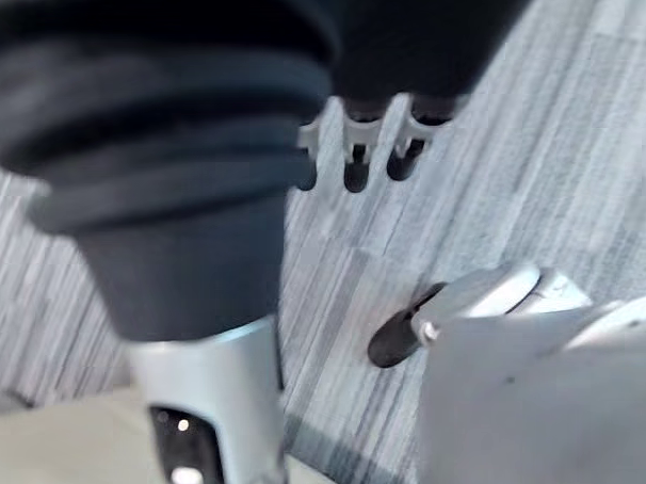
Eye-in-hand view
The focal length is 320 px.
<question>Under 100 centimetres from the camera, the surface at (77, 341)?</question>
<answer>yep</answer>
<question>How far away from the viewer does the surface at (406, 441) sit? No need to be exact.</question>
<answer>50 centimetres</answer>
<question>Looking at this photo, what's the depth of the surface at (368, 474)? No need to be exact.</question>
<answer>51 centimetres</answer>
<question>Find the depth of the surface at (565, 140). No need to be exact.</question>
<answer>52 centimetres</answer>
